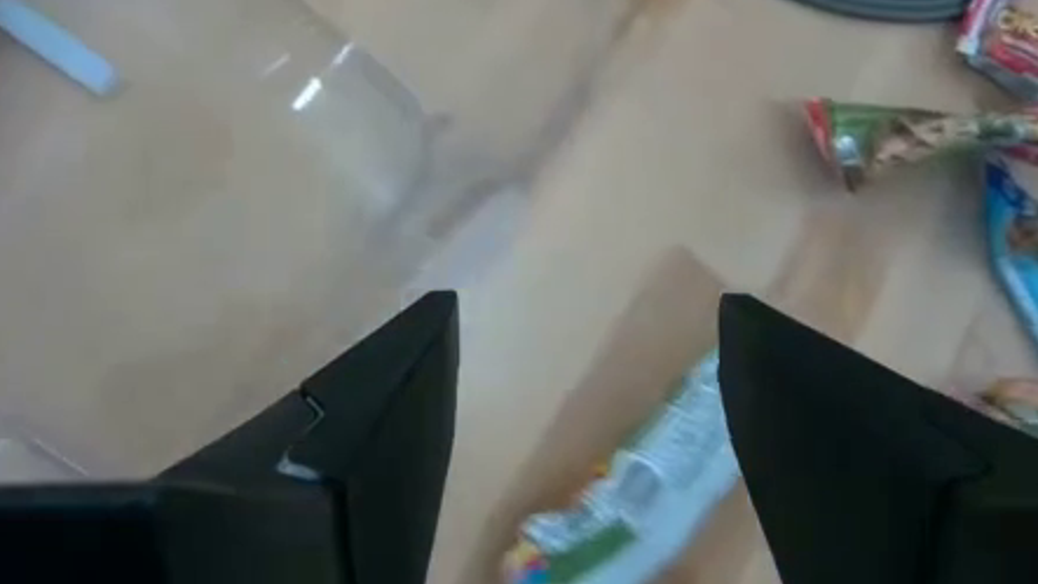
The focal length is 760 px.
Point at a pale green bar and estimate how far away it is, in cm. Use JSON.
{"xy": [643, 477], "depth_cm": 22.9}
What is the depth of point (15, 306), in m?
0.20
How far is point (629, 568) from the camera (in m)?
0.22
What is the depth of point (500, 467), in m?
0.24
